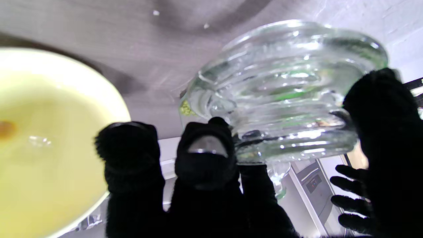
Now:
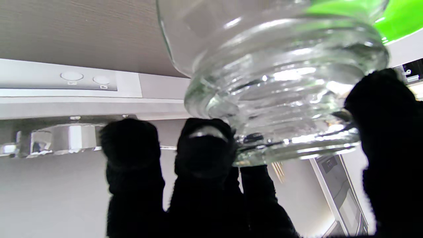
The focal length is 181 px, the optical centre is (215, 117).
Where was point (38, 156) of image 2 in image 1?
[93, 223]
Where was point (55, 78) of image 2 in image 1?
hidden
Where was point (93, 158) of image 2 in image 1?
hidden
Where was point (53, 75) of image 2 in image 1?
hidden
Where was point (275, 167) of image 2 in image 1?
hidden
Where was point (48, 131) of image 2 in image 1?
hidden
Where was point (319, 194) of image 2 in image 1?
[305, 213]
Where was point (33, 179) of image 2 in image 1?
out of view
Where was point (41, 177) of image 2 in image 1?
out of view
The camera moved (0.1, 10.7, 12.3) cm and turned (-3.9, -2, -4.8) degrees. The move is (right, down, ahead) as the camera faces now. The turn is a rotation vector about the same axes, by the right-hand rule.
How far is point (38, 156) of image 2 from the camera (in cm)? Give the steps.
In image 1: (93, 223)
Lens distortion: small
Corrected for the turn = (93, 223) rotated by (3.9, 2, 4.8) degrees = (98, 195)
Shift in x = 98 - 38 = 60 px
Pixels from centre = 98 - 215 = -117 px
Depth = (focal length · move right - pixels from centre · move ahead) / shift = (181 · 0.1 - (-117) · 12.3) / 60 = (18.1 - (-1439.1)) / 60 = 1457.2 / 60 = 24.3 cm
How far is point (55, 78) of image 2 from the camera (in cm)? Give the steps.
In image 1: hidden, so can't triangulate
Estimated depth ≈ 28.5 cm
